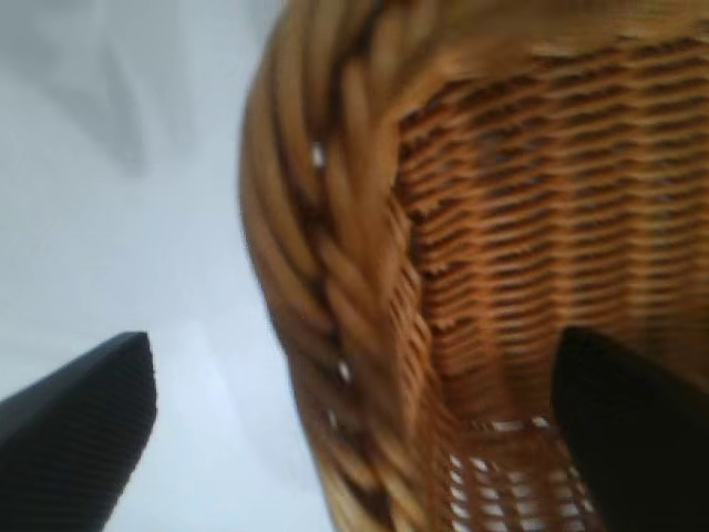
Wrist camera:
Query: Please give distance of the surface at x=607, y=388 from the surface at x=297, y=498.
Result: 4.7 inches
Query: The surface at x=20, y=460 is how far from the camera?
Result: 3.0 inches
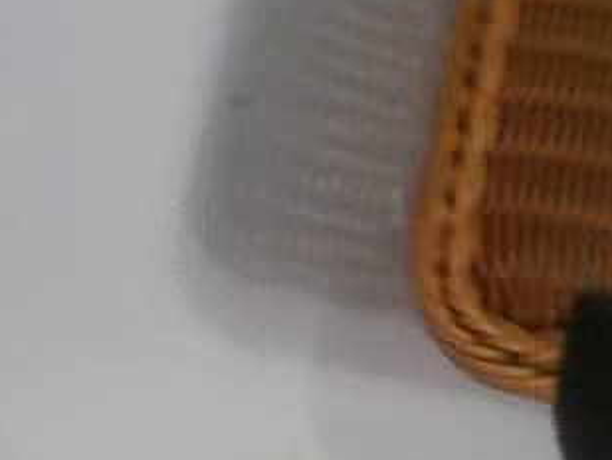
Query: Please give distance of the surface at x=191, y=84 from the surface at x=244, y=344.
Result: 4.0 inches
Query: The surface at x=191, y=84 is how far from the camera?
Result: 15.5 inches
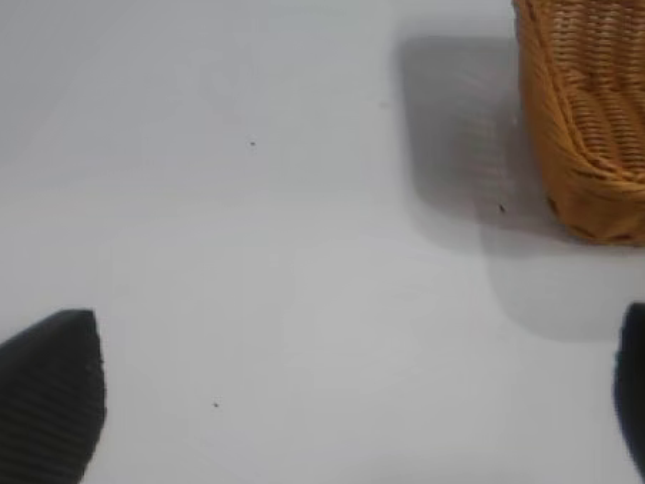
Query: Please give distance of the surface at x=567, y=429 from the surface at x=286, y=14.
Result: 14.0 inches
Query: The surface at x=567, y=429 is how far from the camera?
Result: 14.3 inches
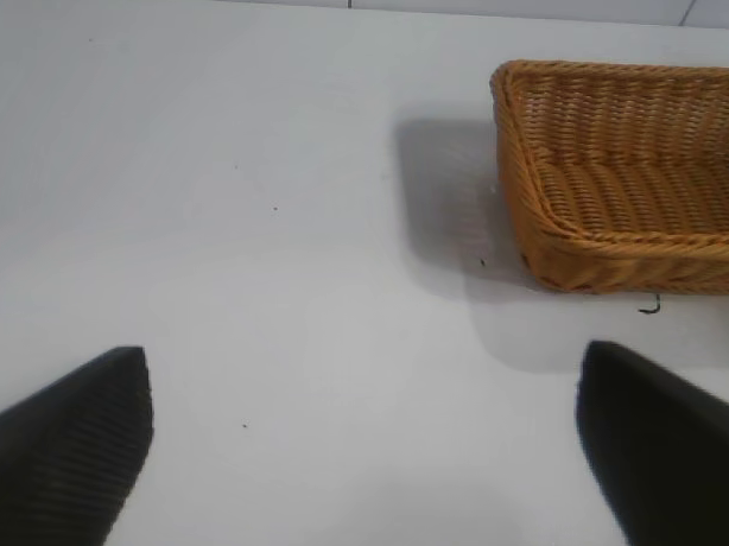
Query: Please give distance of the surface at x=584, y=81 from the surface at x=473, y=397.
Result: 10.7 inches
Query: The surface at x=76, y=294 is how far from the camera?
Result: 16.1 inches
